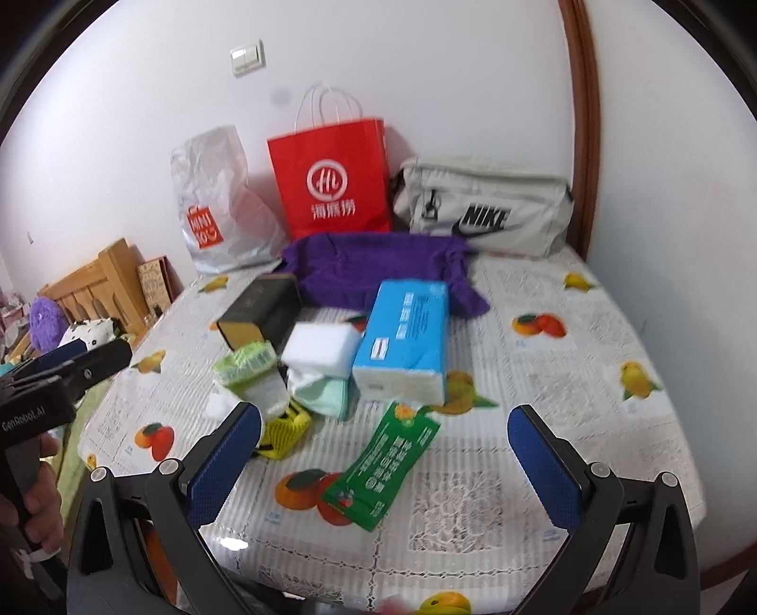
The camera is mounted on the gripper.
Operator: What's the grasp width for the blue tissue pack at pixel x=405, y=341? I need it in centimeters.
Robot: 8.8 centimeters, roughly.
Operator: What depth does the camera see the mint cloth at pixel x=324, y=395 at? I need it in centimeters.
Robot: Estimated at 30.4 centimeters.
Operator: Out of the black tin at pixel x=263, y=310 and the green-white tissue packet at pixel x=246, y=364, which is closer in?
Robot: The green-white tissue packet is closer to the camera.
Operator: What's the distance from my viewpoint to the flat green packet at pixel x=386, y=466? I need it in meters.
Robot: That's 0.245 meters.
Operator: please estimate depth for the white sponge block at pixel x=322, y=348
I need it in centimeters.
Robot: I'd estimate 29.3 centimeters.
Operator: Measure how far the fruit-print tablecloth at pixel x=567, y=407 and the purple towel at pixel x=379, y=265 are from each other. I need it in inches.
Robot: Around 15.6 inches.
